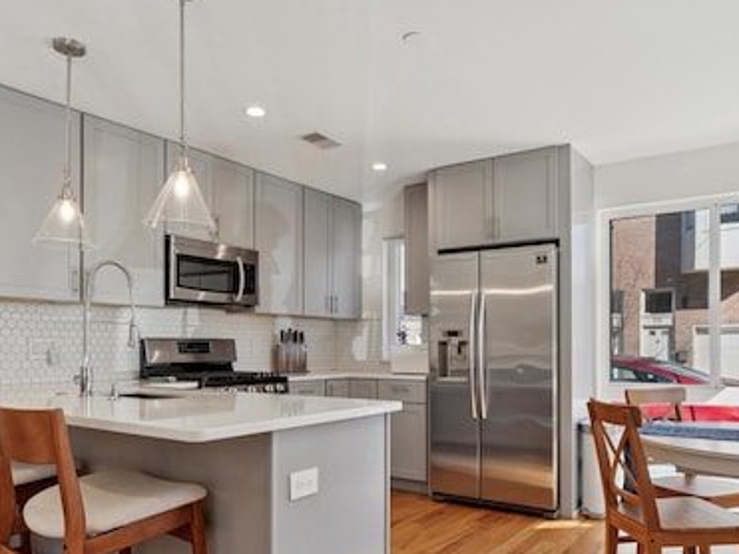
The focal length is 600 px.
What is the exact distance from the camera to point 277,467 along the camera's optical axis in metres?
1.76

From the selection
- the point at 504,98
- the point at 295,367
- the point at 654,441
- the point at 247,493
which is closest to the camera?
the point at 247,493

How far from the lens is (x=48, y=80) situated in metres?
3.18

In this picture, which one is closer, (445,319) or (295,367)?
(445,319)

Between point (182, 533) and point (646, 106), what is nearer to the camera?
point (182, 533)

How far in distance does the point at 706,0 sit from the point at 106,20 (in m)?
2.39

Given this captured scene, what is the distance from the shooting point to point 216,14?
8.37 ft

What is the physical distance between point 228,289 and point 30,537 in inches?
82.8

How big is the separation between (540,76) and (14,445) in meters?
2.73

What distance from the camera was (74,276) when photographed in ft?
11.3

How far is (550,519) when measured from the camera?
374cm

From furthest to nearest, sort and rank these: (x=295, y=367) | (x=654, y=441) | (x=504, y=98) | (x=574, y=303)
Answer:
1. (x=295, y=367)
2. (x=574, y=303)
3. (x=504, y=98)
4. (x=654, y=441)

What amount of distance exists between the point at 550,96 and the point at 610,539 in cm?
225

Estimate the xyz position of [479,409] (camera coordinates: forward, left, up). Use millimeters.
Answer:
(4117, -776, -942)

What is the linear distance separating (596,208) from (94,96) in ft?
11.0

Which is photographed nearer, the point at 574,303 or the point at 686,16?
the point at 686,16

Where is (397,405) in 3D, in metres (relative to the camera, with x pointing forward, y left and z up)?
(2.15, -0.10, -0.48)

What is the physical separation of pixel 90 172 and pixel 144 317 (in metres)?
1.06

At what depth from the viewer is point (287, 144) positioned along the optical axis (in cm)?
408

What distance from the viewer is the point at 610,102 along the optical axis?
3341 millimetres

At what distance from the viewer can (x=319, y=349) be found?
18.2ft

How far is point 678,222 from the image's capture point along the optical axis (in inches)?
167

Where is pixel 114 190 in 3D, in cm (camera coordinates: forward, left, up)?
(369, 151, 50)
